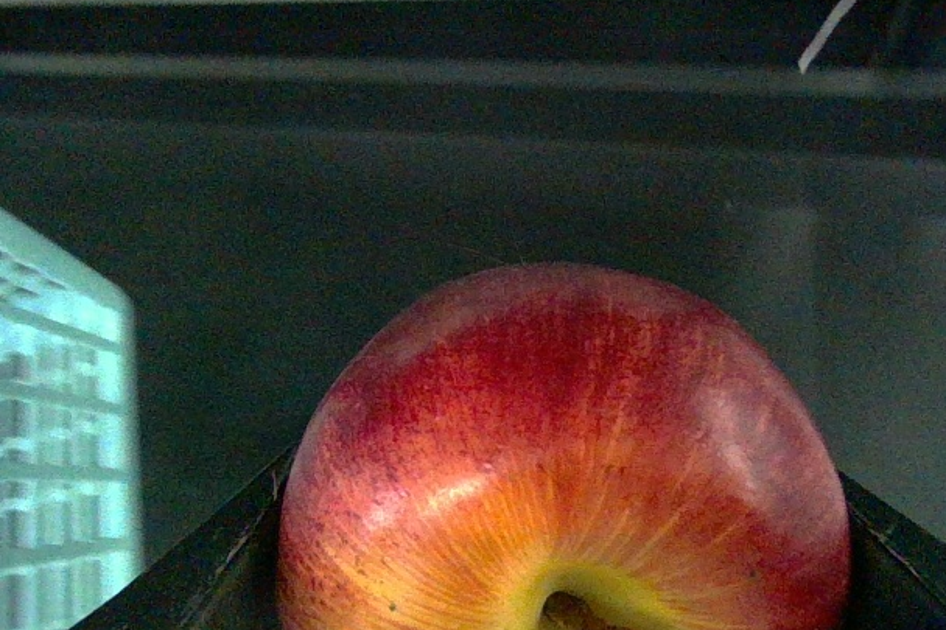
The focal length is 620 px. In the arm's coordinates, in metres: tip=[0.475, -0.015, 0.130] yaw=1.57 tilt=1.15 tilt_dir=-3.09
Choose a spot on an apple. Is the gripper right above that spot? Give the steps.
Apple: pixel (560, 475)
Where the gripper would land: (546, 466)
Error right in the image ~ 0.002 m
Error up in the image ~ -0.016 m
Image right, in the arm's axes = (cos(yaw), sin(yaw)) = (cos(1.57), sin(1.57)) = (0.001, 1.000)
Image up, in the arm's axes = (-sin(yaw), cos(yaw)) = (-1.000, 0.001)
Move = error right * image right + error up * image up = 0.002 * (0.001, 1.000) + (-0.016) * (-1.000, 0.001) = (0.016, 0.002) m
Target = tip + move = (0.475, -0.015) + (0.016, 0.002) = (0.491, -0.013) m
Length of the move = sqrt(0.016**2 + 0.002**2) = 0.016 m
Lined up (within 0.02 m)? 0.016 < 0.02, so yes
